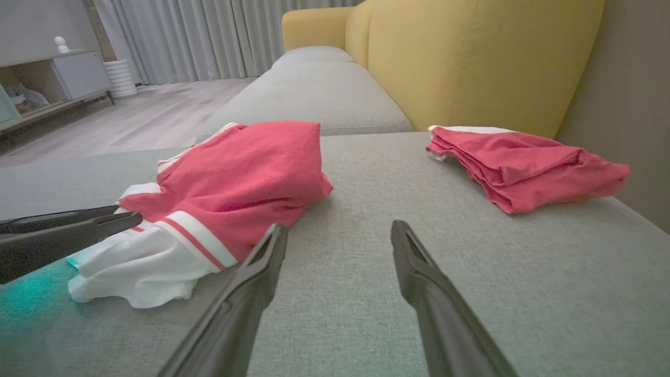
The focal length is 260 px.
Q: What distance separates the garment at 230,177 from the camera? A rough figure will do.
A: Its depth is about 9 in.
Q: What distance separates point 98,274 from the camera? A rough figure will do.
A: Its depth is about 7 in.
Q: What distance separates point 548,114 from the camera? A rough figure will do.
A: Its depth is about 23 in.
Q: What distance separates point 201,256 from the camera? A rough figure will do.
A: Its depth is about 7 in.
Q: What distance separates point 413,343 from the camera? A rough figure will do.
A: Its depth is about 6 in.
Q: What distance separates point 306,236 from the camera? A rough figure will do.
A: Its depth is about 9 in.
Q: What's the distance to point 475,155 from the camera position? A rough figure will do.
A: 11 in from the camera.
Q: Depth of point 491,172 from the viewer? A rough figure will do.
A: Point 491,172 sits about 10 in away.
